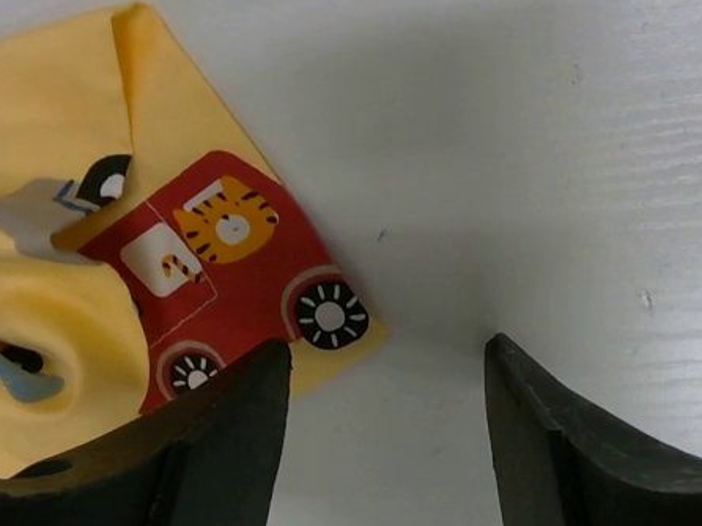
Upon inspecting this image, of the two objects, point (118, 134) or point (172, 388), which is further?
point (172, 388)

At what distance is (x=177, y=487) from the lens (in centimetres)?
8.2

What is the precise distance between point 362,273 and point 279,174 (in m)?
0.031

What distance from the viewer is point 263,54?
0.140 metres

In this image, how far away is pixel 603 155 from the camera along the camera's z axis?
127 mm

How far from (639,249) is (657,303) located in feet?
0.044

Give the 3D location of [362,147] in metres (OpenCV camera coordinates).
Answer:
(0.003, -0.026, 0.141)

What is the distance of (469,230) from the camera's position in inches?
5.51

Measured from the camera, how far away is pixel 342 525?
0.179 meters

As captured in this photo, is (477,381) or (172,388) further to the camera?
(172,388)

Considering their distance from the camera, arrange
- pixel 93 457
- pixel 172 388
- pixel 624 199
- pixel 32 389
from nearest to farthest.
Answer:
1. pixel 93 457
2. pixel 624 199
3. pixel 32 389
4. pixel 172 388

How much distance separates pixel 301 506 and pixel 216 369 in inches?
1.92

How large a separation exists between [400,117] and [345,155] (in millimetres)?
15

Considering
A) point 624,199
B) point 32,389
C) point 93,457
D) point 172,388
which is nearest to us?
point 93,457

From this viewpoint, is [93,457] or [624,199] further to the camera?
[624,199]

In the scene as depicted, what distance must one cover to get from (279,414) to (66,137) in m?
0.082

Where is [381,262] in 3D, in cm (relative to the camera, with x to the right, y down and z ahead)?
(0.7, 0.0, 14.8)

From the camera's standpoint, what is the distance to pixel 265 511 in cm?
12.7

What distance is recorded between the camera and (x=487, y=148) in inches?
5.24

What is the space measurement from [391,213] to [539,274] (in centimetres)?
3.7

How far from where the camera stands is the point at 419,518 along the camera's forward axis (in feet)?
0.562

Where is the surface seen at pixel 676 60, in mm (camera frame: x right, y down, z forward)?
(64, -40, 117)

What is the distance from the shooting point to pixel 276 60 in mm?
140
